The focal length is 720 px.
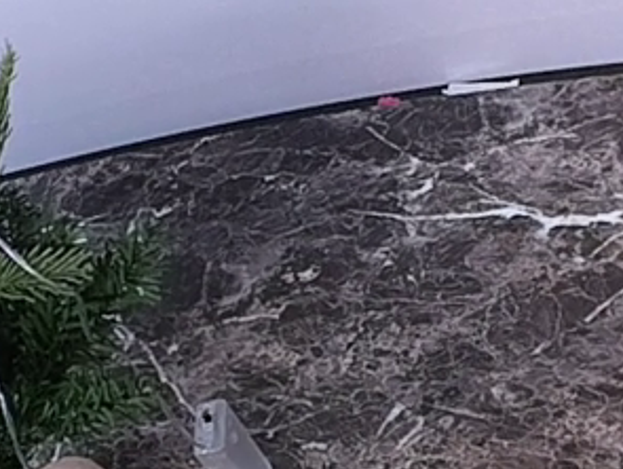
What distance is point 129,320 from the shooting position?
53.0cm

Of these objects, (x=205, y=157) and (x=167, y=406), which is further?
(x=205, y=157)

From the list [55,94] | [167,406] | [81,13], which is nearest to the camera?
[167,406]

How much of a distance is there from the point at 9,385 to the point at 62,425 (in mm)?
28

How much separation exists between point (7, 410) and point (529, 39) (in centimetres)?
49.8

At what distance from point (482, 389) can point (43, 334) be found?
10.10 inches

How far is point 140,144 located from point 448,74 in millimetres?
304

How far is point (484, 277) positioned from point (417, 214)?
7.6cm

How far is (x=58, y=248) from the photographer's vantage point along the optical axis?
0.255 meters

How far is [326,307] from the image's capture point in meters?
0.485

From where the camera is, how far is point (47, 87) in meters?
0.661

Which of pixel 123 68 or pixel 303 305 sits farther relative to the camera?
pixel 123 68

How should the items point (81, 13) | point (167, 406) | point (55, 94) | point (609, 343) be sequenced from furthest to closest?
point (55, 94), point (81, 13), point (167, 406), point (609, 343)

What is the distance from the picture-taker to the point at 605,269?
0.440 metres

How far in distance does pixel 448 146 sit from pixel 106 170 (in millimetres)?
320

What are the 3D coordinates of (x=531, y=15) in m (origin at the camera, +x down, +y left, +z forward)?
(-0.178, -0.183, 0.561)

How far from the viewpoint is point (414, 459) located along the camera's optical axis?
39.7cm

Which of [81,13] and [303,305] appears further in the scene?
[81,13]

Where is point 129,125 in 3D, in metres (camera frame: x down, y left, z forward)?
(-0.109, 0.176, 0.693)

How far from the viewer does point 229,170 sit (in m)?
0.608

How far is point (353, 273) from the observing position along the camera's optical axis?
1.635 ft

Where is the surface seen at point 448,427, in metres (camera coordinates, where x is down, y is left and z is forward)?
(0.109, -0.081, 0.404)

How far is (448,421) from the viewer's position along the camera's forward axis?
40.6 centimetres
